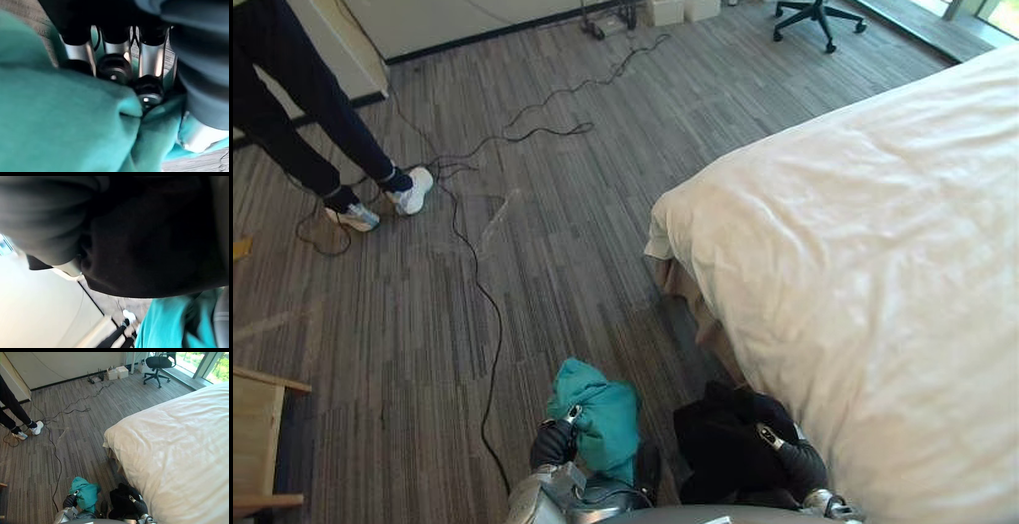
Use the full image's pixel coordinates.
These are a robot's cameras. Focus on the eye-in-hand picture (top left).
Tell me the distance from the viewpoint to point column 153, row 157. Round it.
Approx. 9 cm
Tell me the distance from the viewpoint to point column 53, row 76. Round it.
Approx. 8 cm
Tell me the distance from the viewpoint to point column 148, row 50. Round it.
Approx. 10 cm
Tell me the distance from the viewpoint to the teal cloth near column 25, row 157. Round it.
Approx. 7 cm
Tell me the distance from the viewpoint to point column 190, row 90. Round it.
Approx. 8 cm
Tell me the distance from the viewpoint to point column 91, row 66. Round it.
Approx. 10 cm
